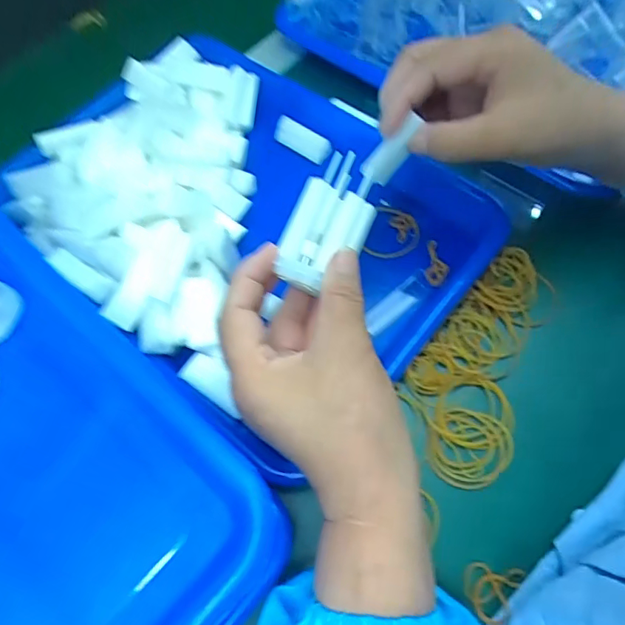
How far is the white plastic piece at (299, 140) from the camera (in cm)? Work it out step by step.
Edge pixels: (276, 125), (329, 155)
True size ≈ 4.9 cm
Size in pixels = √((329 - 276)² + (155 - 125)²) = 61 px
Focal length ≈ 510 px
Depth = focal length · true size / size in pixels = 510 · 4.9 / 61 = 41.0 cm
